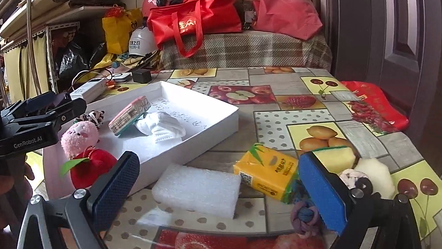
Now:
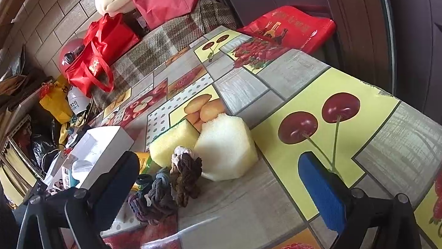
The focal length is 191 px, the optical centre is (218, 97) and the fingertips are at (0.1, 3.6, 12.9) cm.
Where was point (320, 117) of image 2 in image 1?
[419, 188]
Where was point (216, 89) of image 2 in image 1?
[340, 129]
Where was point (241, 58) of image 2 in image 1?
[357, 114]
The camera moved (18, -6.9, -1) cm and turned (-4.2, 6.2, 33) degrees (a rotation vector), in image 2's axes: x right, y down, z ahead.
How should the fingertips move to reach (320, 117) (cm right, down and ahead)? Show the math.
Match in image 1: (419, 188)
Lens distortion: too large to triangulate
Estimated depth ~ 16.0 cm
Right of the camera ~ 9.6 cm
Down from the camera ~ 1.8 cm
Offset = (right, down, depth) - fingertips = (9.6, 1.8, 16.0) - (0.1, 3.6, 12.9) = (9.5, -1.8, 3.1) cm
Would the fingertips close on that exact spot? no
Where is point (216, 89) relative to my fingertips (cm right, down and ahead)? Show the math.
Match in image 1: (340, 129)
Lens distortion: too large to triangulate
Estimated depth ~ 31.7 cm
Right of the camera = (x - centre x) * depth / focal length = (216 - 218) * 31.7 / 191 = -0.3 cm
Down from the camera = (y - centre y) * depth / focal length = (89 - 97) * 31.7 / 191 = -1.3 cm
Offset = (right, down, depth) - fingertips = (-0.3, -1.3, 31.7) - (0.1, 3.6, 12.9) = (-0.4, -4.9, 18.8) cm
Would the fingertips close on that exact spot? no
